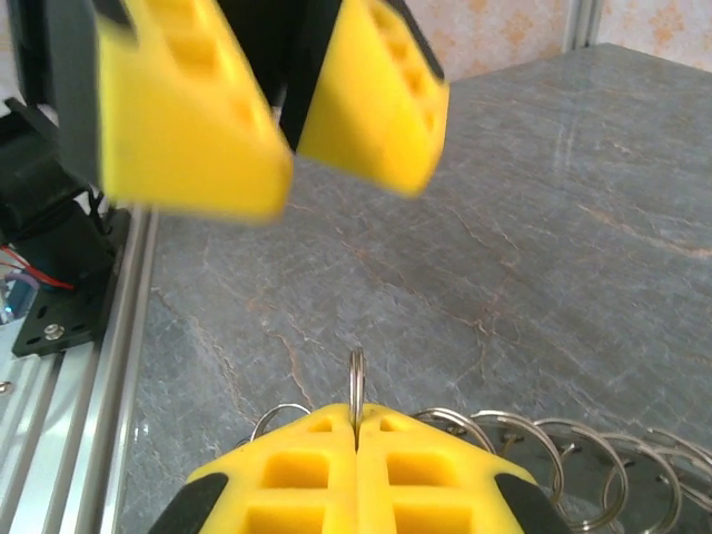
What distance separates the metal rail located at 78,368 from the camera?
Answer: roughly 0.329 m
Distance of point 141,117 from the lens?
Answer: roughly 0.077 m
Report the depth value at point 493,140.
Answer: roughly 0.499 m
Depth estimate for point 52,255, please.
Answer: roughly 0.363 m
How much distance separates the camera from point 556,418?
Answer: roughly 0.242 m
